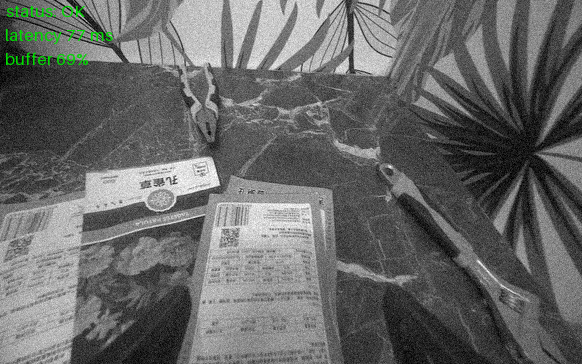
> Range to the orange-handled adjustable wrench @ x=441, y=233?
It's roughly 0.204 m from the lens.
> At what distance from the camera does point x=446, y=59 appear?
Roughly 0.361 m.
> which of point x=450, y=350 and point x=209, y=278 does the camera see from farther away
Point x=209, y=278 is more distant.
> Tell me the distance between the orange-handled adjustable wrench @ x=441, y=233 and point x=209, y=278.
I'd say 0.222 m.
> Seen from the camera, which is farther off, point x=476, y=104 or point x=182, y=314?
Farther: point x=476, y=104
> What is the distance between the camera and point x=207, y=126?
Maybe 0.251 m.
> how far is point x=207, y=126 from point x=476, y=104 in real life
Close to 0.396 m.
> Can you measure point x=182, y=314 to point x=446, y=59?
0.497 m
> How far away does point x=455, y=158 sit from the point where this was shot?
Somewhere near 0.336 m.
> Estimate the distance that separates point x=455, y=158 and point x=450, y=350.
Approximately 0.368 m.
